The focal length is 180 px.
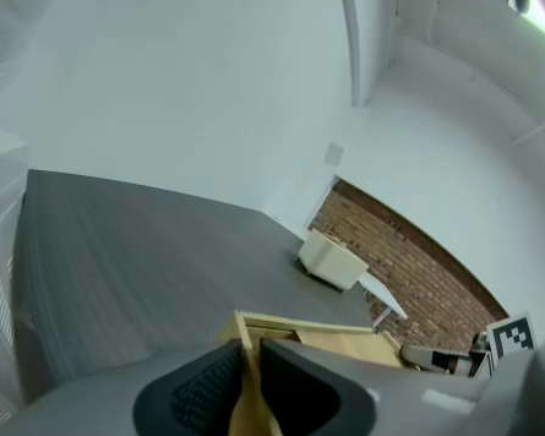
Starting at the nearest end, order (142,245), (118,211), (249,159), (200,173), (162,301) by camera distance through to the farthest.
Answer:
(162,301) → (142,245) → (118,211) → (200,173) → (249,159)

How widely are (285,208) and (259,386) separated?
164.0 cm

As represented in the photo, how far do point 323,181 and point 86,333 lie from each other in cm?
197.8

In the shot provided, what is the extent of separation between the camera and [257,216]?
3.370 feet

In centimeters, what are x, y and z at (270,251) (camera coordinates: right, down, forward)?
(-0.7, 10.5, 57.2)

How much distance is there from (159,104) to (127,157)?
0.17 m

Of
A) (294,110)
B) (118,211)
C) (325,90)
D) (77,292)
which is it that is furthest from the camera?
(325,90)

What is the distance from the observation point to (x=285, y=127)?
100.4cm

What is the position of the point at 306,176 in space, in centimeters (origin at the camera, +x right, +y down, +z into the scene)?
(31.3, -37.7, 171.4)

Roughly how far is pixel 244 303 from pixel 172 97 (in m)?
0.56

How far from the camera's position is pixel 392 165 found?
1699mm

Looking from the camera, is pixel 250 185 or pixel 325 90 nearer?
pixel 250 185

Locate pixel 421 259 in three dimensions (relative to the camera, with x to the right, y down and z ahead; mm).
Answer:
(1558, 355, 1650)

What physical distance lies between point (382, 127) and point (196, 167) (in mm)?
1919

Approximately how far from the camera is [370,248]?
185.4cm

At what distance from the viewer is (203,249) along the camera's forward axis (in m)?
0.35

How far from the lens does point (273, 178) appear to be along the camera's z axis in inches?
47.18

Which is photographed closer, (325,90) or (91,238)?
(91,238)

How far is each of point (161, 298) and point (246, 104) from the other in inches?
29.13

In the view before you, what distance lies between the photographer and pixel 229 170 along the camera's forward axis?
0.81 metres

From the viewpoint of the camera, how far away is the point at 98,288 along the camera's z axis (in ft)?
0.43

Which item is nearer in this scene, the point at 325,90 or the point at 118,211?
the point at 118,211

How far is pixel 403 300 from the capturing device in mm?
1664
